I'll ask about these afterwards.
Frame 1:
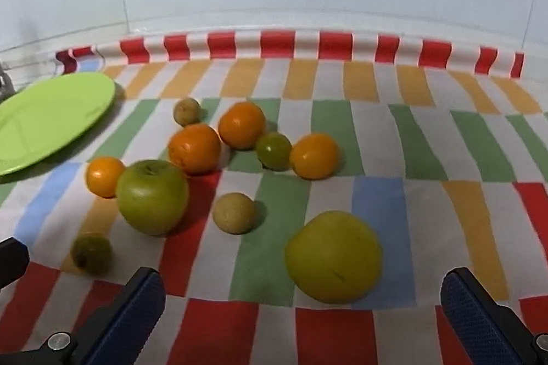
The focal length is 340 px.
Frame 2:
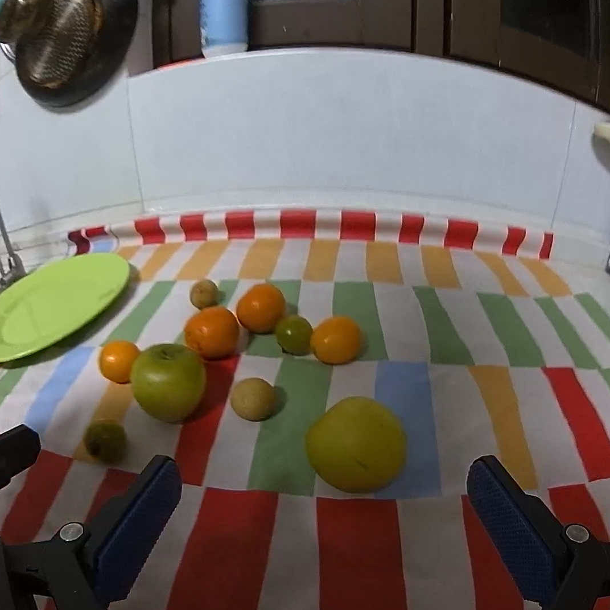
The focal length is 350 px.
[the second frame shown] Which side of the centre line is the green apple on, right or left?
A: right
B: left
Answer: B
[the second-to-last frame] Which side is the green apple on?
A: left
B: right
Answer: A
